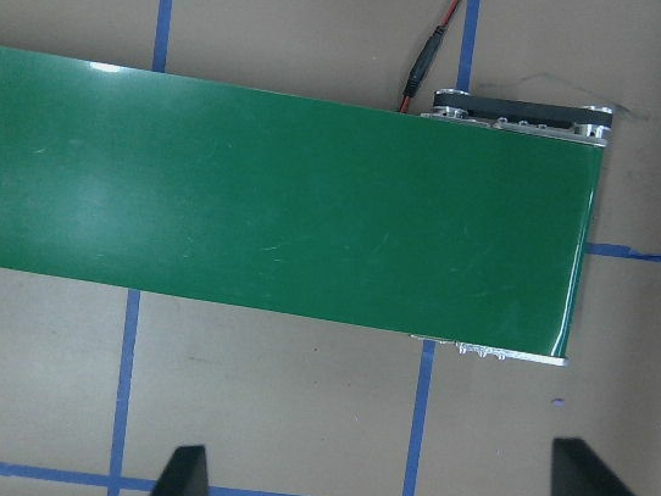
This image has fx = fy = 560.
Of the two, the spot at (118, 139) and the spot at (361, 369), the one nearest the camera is the spot at (118, 139).
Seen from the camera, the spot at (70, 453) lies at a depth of 471 millimeters.
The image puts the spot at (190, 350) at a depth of 465 millimeters.
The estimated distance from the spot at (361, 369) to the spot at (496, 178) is 191 millimeters.
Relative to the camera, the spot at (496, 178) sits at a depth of 391 millimeters.
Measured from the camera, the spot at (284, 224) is 395 millimeters away.
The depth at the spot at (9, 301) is 461 millimeters.
